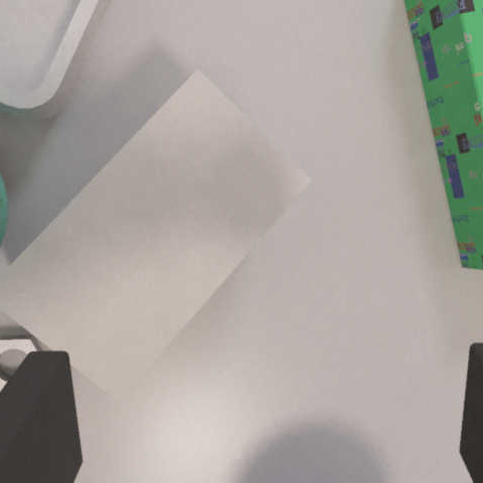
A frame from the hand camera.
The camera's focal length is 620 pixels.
The end effector reaches the block seen at (150, 236) with its fingertips after moving 1.4 in left, 0.2 in up and 3.3 in forward.
Looking down the gripper's axis, the fingertips are behind pixel (75, 140) by 5.9 in.
To bring the tool in line with pixel (75, 140), nudge it left.
The end effector points straight at pixel (199, 147) after shifting 0.9 in left and 1.2 in up.
The remaining forward travel before the fingers are even with pixel (199, 147) is 3.8 in.
